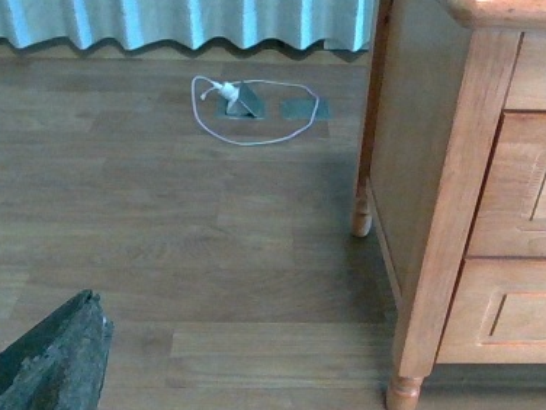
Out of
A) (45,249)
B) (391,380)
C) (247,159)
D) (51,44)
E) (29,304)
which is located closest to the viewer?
(391,380)

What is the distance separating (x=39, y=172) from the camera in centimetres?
116.8

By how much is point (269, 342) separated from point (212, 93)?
0.872 m

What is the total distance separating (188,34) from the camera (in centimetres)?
165.5

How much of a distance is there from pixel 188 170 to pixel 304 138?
290 millimetres

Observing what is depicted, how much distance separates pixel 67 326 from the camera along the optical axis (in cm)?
8.6

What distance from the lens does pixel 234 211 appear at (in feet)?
3.524

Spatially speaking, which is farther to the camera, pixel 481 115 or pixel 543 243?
pixel 543 243

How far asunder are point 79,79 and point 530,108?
1375 mm

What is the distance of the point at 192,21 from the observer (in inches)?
63.96

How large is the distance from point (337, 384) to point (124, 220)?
500 mm

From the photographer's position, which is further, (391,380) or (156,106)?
(156,106)

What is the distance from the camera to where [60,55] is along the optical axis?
173.1cm

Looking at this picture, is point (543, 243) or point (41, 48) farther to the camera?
point (41, 48)

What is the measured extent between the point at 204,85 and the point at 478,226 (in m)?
1.164

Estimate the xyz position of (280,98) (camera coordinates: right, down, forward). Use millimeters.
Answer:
(21, -278, 1510)

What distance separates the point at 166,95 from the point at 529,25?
1.207 meters

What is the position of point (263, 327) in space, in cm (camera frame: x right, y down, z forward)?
(-1.3, 17.6, 83.5)

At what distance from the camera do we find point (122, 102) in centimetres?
146.4

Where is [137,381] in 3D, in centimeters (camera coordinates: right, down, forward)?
(-17.5, 22.7, 75.1)

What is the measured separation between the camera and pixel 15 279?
35.74 inches

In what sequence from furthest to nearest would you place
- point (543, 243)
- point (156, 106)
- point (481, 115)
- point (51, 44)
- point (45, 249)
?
1. point (51, 44)
2. point (156, 106)
3. point (45, 249)
4. point (543, 243)
5. point (481, 115)

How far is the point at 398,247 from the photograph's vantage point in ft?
2.252
